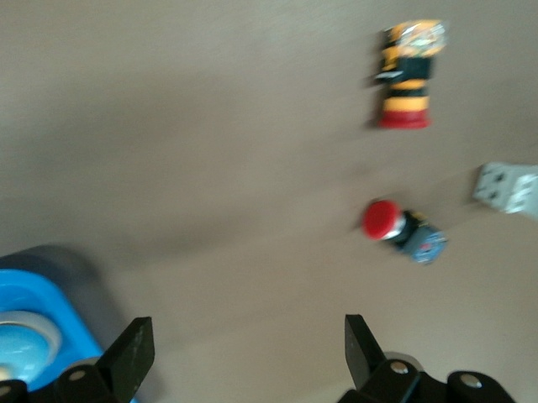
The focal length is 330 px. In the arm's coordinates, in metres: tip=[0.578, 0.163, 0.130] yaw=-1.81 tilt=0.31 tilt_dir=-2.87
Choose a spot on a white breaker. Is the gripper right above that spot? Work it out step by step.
White breaker: pixel (508, 185)
Spot straight below the gripper: (232, 213)
Offset right in the picture ≈ 0.250 m
Offset up in the picture ≈ 0.018 m
Picture right, in the arm's axes = (cos(yaw), sin(yaw)) = (cos(-1.81), sin(-1.81)) = (-0.237, -0.972)
Picture up, in the arm's axes = (-sin(yaw), cos(yaw)) = (0.972, -0.237)
Move = offset right × picture right + offset up × picture up = 0.250 × (-0.237, -0.972) + 0.018 × (0.972, -0.237) = (-0.042, -0.247) m
Goal = tip + move = (0.578, 0.163) + (-0.042, -0.247) = (0.536, -0.084) m
Length of the move = √((-0.042)² + (-0.247)²) = 0.251 m
Lined up (within 0.02 m)? 0.251 ≥ 0.02, so no
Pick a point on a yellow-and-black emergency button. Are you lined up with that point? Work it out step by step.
Yellow-and-black emergency button: pixel (407, 75)
Spot straight below the gripper: (232, 213)
Offset right in the picture ≈ 0.135 m
Offset up in the picture ≈ 0.113 m
Picture right, in the arm's axes = (cos(yaw), sin(yaw)) = (cos(-1.81), sin(-1.81)) = (-0.237, -0.972)
Picture up, in the arm's axes = (-sin(yaw), cos(yaw)) = (0.972, -0.237)
Move = offset right × picture right + offset up × picture up = 0.135 × (-0.237, -0.972) + 0.113 × (0.972, -0.237) = (0.078, -0.158) m
Goal = tip + move = (0.578, 0.163) + (0.078, -0.158) = (0.656, 0.005) m
Length of the move = √(0.078² + (-0.158)²) = 0.176 m
Lined up (within 0.02 m)? 0.176 ≥ 0.02, so no
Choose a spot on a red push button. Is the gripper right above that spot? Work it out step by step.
Red push button: pixel (403, 231)
Spot straight below the gripper: (232, 213)
Offset right in the picture ≈ 0.154 m
Offset up in the picture ≈ -0.021 m
Picture right, in the arm's axes = (cos(yaw), sin(yaw)) = (cos(-1.81), sin(-1.81)) = (-0.237, -0.972)
Picture up, in the arm's axes = (-sin(yaw), cos(yaw)) = (0.972, -0.237)
Move = offset right × picture right + offset up × picture up = 0.154 × (-0.237, -0.972) + (-0.021) × (0.972, -0.237) = (-0.057, -0.145) m
Goal = tip + move = (0.578, 0.163) + (-0.057, -0.145) = (0.521, 0.018) m
Length of the move = √((-0.057)² + (-0.145)²) = 0.156 m
Lined up (within 0.02 m)? 0.156 ≥ 0.02, so no
